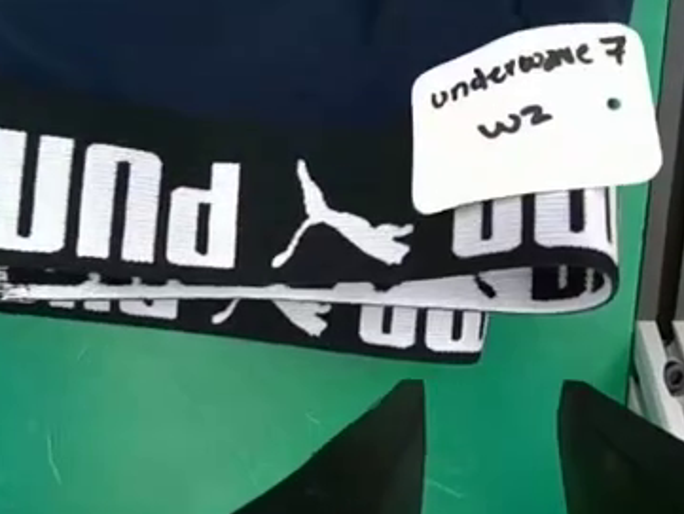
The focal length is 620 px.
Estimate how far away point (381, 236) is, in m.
0.13
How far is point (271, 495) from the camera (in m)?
0.07
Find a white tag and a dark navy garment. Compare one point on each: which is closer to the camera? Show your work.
White tag: at (535, 109), depth ≈ 12.1 cm
Dark navy garment: at (273, 38), depth ≈ 15.1 cm
Compare the depths: 12.1 < 15.1
Closer to the camera: white tag
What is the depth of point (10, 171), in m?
0.13
